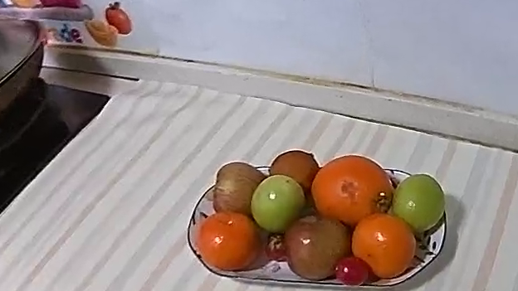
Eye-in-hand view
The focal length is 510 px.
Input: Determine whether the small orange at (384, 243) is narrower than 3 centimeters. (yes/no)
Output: no
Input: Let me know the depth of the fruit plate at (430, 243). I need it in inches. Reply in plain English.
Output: The depth of the fruit plate at (430, 243) is 20.3 inches.
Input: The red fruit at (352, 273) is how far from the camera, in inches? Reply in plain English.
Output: The distance from the camera to the red fruit at (352, 273) is 18.6 inches.
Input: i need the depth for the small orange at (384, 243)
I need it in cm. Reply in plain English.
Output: Along the camera's viewing axis, the small orange at (384, 243) is 47.2 centimeters out.
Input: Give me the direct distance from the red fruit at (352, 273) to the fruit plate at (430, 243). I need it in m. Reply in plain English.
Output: The straight-line distance between the red fruit at (352, 273) and the fruit plate at (430, 243) is 0.095 meters.
